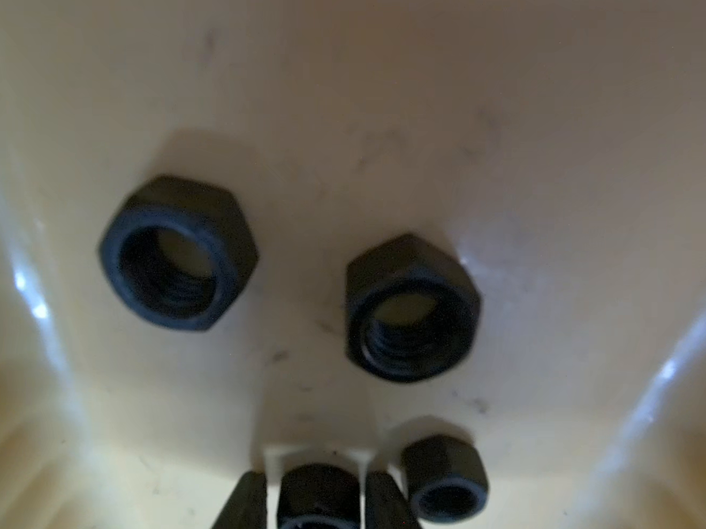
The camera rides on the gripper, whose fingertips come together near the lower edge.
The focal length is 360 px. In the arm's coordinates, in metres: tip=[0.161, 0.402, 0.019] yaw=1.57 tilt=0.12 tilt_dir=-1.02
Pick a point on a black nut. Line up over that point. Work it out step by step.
Black nut: at (318, 515)
Spot straight below the gripper: (304, 498)
Gap right in the image ≈ 0.004 m
Gap up in the image ≈ 0.009 m (as if seen from straight overhead; perspective puts the point's pixel below the landing spot)
Image right, in the arm's axes = (cos(yaw), sin(yaw)) = (cos(1.57), sin(1.57)) = (0.001, 1.000)
Image up, in the arm's axes = (-sin(yaw), cos(yaw)) = (-1.000, 0.001)
Move = gap right · image right + gap up · image up = 0.004 · (0.001, 1.000) + 0.009 · (-1.000, 0.001) = (-0.009, 0.004) m
Target = tip + move = (0.161, 0.402) + (-0.009, 0.004) = (0.152, 0.406) m
Length of the move = √((-0.009)² + 0.004²) = 0.010 m
Lined up already (within 0.02 m)? 0.010 < 0.02, so yes
